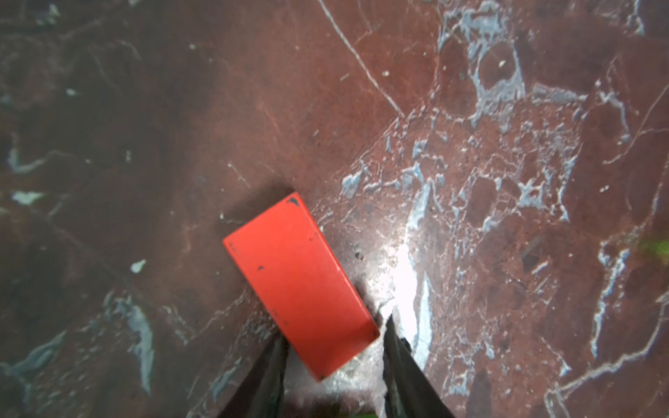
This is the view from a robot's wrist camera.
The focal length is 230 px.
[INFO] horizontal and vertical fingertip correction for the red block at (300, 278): Left 0.01m, then up 0.03m
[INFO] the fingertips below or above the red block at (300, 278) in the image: Below
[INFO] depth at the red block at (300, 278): 0.08m
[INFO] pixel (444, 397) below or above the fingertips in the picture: Below
